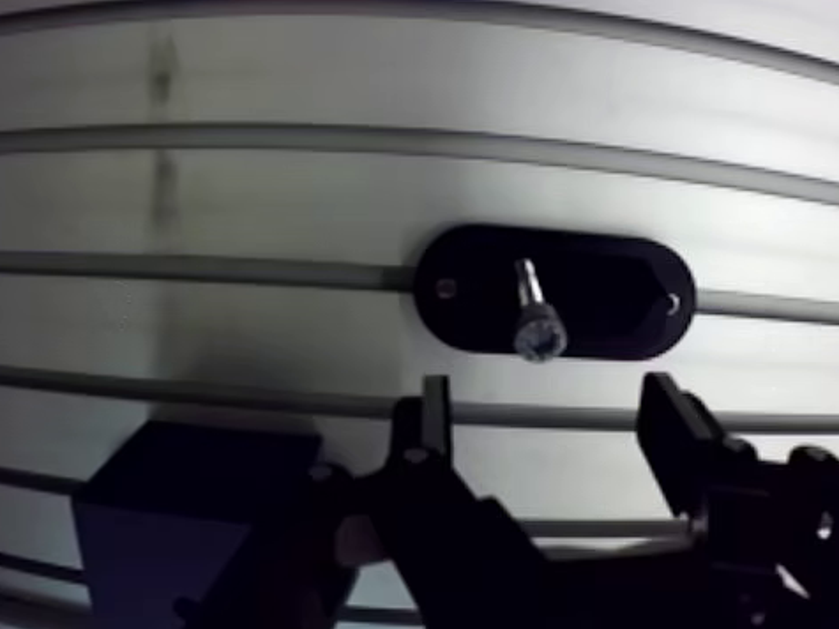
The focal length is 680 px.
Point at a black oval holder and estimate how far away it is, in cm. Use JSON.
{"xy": [624, 295], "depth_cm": 23.8}
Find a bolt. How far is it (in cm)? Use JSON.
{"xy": [536, 313], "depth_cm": 19.8}
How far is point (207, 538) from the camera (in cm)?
19.4
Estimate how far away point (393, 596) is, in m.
0.280
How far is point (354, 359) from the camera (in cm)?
25.3
